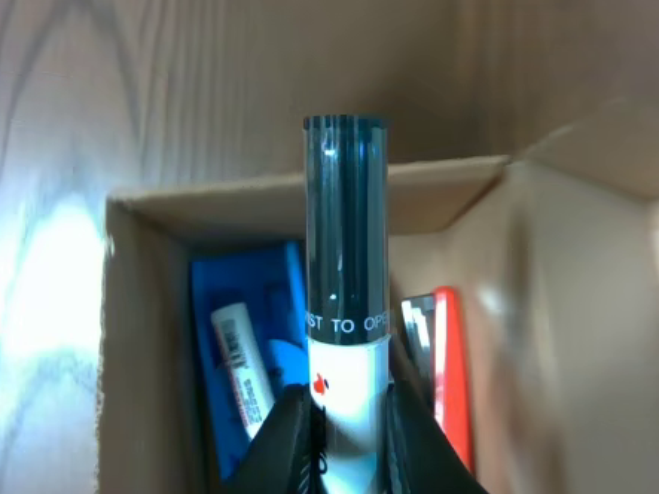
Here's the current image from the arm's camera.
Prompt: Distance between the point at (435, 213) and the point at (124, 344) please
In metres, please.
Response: 0.13m

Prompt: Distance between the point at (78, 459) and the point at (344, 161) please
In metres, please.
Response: 0.24m

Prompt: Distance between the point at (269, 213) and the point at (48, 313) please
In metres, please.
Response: 0.15m

